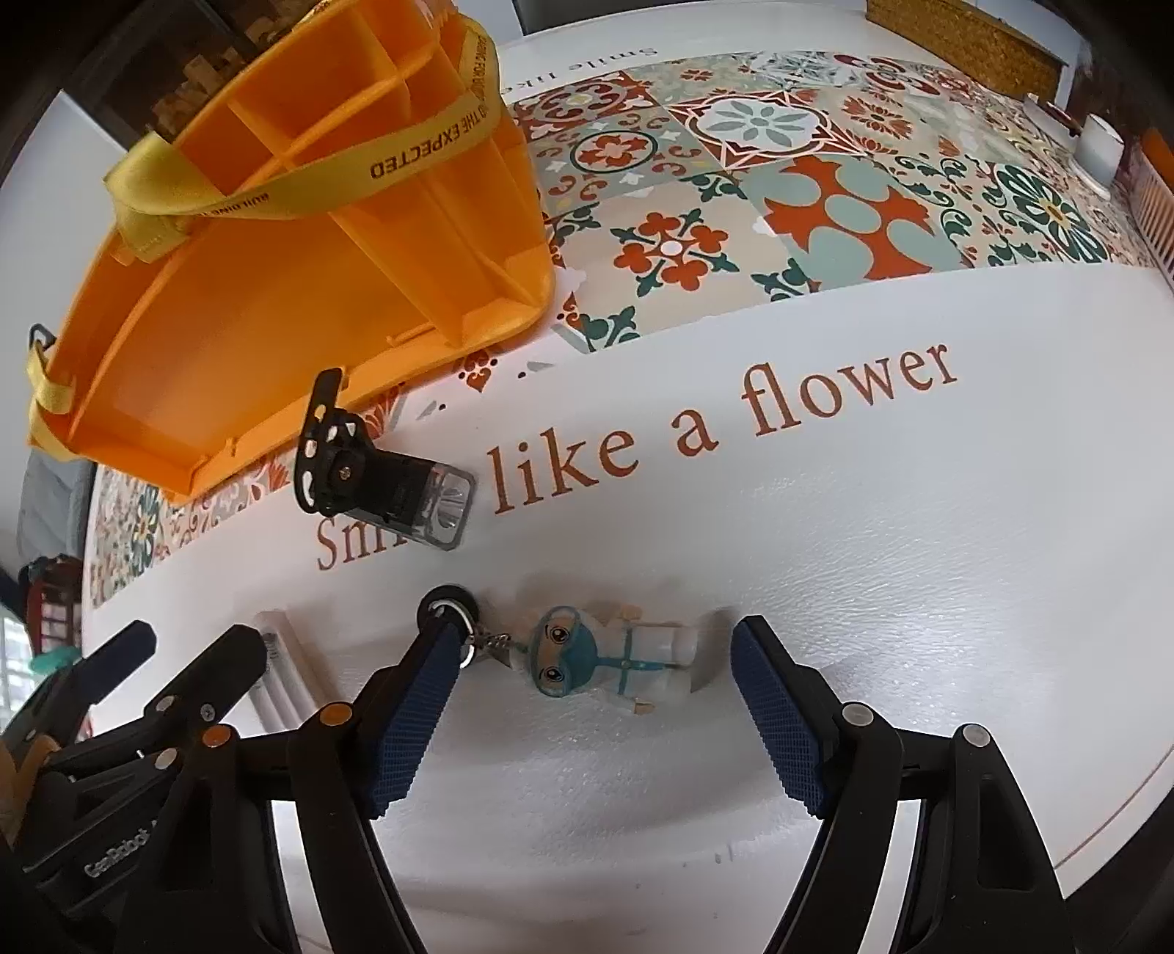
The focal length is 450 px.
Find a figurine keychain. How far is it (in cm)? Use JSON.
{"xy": [633, 660], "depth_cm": 11.4}
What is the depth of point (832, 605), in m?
0.121
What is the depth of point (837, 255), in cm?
14.9
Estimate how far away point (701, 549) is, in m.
0.135
